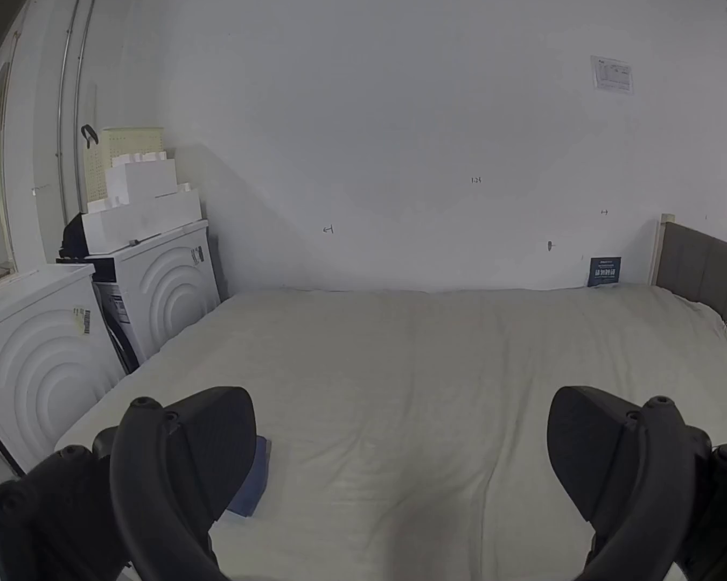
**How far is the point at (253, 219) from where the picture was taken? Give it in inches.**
Along the camera's viewing axis, the point at (253, 219) is 55.1 inches out.

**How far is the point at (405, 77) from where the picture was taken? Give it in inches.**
Along the camera's viewing axis, the point at (405, 77) is 40.2 inches out.

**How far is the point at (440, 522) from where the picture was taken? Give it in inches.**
Along the camera's viewing axis, the point at (440, 522) is 15.5 inches out.

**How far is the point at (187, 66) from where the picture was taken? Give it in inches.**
Along the camera's viewing axis, the point at (187, 66) is 45.9 inches out.

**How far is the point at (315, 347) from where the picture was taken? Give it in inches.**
Along the camera's viewing axis, the point at (315, 347) is 36.1 inches out.

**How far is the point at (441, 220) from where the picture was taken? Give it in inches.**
Along the camera's viewing axis, the point at (441, 220) is 47.8 inches out.

